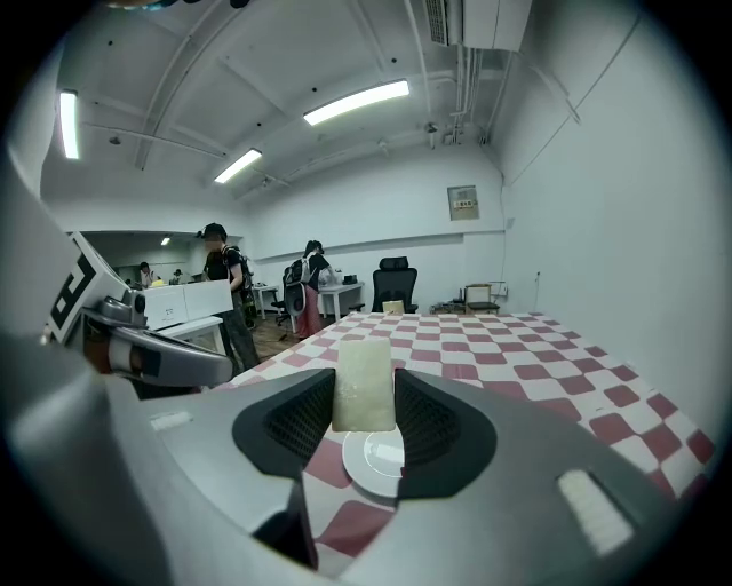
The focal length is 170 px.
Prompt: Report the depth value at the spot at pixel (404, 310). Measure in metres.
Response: That's 1.56 meters.

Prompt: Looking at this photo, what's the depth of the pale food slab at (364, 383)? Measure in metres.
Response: About 0.09 meters from the camera.

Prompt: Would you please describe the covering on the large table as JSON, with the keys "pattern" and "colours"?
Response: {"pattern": "checkered", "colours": ["red", "white"]}

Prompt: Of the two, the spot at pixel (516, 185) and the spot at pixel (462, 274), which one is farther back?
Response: I think the spot at pixel (462, 274).

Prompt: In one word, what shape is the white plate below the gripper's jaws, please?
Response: Round

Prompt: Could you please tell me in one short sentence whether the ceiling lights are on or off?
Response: The ceiling lights are on.

